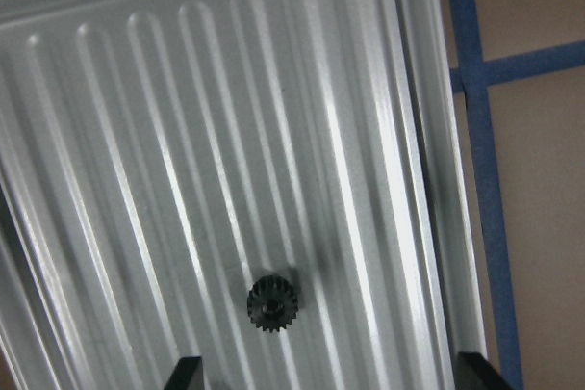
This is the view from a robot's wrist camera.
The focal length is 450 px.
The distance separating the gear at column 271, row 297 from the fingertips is 0.040 meters.
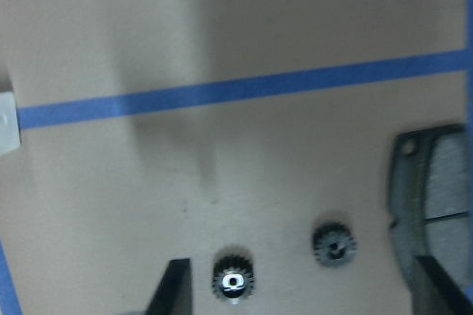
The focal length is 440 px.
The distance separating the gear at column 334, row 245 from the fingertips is 0.070 meters.
